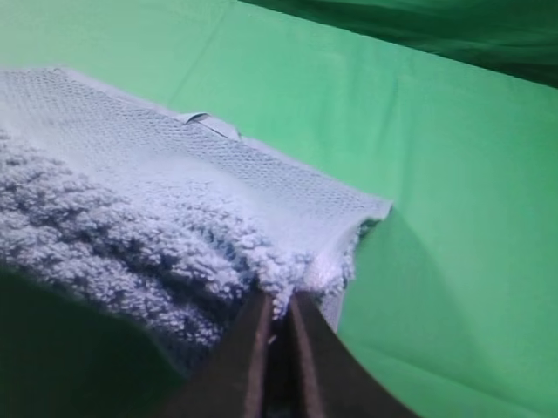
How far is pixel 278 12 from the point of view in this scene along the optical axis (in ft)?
1.977

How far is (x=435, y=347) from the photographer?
42.6cm

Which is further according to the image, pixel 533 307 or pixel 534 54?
pixel 534 54

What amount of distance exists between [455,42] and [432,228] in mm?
256

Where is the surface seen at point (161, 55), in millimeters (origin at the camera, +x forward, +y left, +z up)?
(565, 114, 180)

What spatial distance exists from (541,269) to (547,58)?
0.261 meters

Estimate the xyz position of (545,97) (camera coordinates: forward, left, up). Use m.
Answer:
(0.561, -0.289, 0.134)

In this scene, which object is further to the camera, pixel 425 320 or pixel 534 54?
pixel 534 54

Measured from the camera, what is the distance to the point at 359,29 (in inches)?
24.84

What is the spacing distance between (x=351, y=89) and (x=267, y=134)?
0.352ft

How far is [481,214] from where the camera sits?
48.7 centimetres

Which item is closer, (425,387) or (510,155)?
(425,387)

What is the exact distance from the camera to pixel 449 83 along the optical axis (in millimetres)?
564

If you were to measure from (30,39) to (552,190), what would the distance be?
1.798 ft

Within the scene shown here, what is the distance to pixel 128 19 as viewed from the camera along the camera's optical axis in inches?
23.16

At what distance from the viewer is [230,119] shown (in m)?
0.530

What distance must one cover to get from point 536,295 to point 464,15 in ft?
1.034

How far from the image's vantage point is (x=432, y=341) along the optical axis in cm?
42.8

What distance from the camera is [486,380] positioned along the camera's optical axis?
416 mm

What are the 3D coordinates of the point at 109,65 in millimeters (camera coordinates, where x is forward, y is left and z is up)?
(553, 166, 165)

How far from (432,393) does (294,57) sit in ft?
1.196
